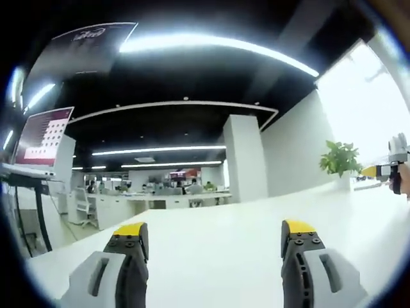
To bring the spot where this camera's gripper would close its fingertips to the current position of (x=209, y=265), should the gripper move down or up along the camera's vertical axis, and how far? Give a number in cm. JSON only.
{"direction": "down", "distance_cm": 13.5}

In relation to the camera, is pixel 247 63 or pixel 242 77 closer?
pixel 247 63

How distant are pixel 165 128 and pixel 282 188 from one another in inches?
126.65

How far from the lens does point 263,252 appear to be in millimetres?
214

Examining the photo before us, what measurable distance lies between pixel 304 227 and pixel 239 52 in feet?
6.522

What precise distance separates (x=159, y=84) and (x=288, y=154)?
113.02 inches

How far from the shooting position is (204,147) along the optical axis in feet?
14.931

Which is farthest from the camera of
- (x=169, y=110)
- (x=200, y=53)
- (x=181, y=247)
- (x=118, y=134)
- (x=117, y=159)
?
(x=117, y=159)

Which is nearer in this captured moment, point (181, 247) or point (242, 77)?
point (181, 247)

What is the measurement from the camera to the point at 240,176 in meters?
2.579

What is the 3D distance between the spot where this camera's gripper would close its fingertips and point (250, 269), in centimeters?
14.5

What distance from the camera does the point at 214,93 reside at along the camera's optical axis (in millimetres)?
2192

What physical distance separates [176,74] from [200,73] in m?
0.368

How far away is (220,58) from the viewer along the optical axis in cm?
147.0

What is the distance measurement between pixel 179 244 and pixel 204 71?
208.6 cm

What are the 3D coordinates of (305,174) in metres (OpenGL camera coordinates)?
(1.796, -0.251, -2.138)

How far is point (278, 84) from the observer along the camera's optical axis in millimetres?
1889

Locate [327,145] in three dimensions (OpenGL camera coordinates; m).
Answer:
(0.870, 0.122, -0.732)

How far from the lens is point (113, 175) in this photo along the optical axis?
4.465 m

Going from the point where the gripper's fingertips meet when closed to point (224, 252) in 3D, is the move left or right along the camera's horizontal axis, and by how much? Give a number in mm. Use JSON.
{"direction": "right", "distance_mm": 32}

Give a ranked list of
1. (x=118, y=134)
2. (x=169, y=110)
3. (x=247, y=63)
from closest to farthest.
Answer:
(x=247, y=63)
(x=169, y=110)
(x=118, y=134)

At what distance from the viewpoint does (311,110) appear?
184.3 centimetres

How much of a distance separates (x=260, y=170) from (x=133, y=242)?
2792 millimetres

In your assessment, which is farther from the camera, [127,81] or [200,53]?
[127,81]

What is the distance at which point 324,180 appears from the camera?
5.382 feet

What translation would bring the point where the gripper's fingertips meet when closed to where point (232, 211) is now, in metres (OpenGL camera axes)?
(0.122, -0.231, -0.604)

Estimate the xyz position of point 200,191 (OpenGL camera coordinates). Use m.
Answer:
(-0.309, -0.879, -4.028)
